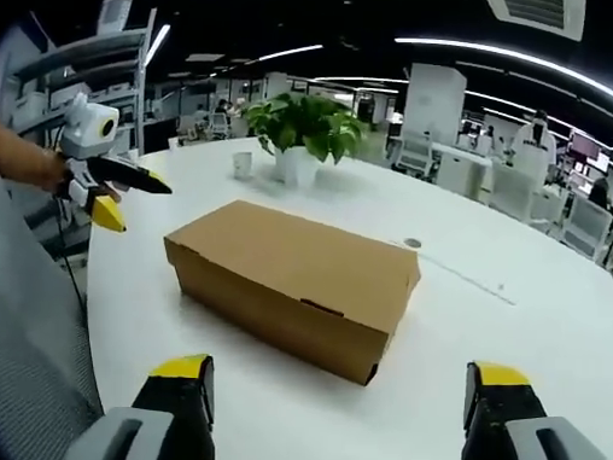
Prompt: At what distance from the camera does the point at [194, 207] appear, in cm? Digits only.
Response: 62.0

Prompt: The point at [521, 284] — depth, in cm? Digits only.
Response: 38.0

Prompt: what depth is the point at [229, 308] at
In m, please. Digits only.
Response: 0.286

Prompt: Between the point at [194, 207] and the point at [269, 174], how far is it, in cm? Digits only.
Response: 35.9

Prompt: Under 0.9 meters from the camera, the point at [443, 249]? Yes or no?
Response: yes

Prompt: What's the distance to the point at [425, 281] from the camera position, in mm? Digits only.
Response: 392

